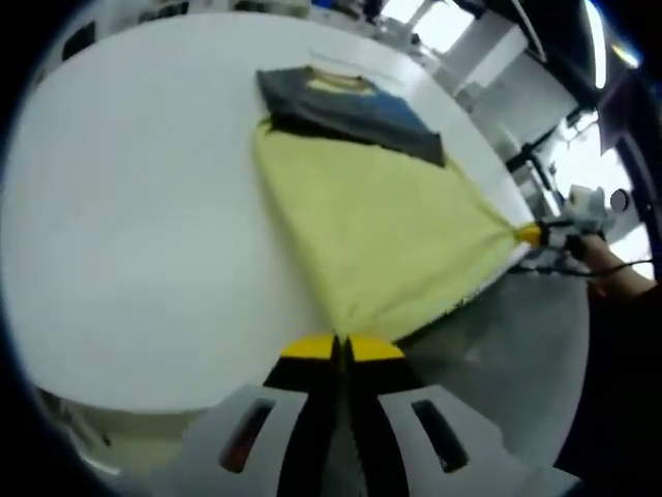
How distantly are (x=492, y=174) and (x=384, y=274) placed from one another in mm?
567

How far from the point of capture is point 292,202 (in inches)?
7.26

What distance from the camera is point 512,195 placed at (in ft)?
1.737

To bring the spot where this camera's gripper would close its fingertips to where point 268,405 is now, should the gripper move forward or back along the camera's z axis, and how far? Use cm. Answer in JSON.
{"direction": "back", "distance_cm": 6.9}

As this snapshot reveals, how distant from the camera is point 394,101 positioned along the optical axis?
15.01 inches

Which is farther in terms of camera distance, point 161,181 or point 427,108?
point 427,108

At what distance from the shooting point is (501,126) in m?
1.644

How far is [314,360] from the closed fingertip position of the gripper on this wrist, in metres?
0.039

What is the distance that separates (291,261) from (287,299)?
0.031 meters

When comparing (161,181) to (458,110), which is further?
(458,110)

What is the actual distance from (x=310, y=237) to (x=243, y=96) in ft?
0.732

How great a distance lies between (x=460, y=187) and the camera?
0.328 metres

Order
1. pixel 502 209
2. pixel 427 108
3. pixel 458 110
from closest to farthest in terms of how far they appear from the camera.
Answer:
pixel 502 209, pixel 427 108, pixel 458 110

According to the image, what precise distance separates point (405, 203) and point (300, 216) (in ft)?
0.410

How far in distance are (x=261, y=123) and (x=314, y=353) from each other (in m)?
0.236

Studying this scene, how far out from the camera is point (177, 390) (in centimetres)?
9.4

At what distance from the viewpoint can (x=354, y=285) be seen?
165 mm

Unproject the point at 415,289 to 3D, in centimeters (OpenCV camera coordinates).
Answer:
(6.6, 4.0, 18.1)

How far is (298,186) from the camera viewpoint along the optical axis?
0.634ft

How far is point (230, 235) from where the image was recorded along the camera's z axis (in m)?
0.158

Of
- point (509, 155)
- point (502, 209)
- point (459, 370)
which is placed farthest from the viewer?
point (509, 155)

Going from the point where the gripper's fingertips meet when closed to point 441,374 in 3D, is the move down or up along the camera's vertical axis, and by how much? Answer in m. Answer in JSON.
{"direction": "down", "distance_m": 0.087}

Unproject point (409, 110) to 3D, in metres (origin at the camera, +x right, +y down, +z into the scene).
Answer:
(0.148, -0.281, 0.388)

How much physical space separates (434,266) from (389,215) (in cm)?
6.9

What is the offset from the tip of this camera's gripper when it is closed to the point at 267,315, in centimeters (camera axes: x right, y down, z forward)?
(-4.9, 0.1, 2.3)

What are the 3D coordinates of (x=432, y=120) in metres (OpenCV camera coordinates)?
(0.234, -0.306, 0.454)

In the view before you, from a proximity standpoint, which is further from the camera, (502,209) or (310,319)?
(502,209)
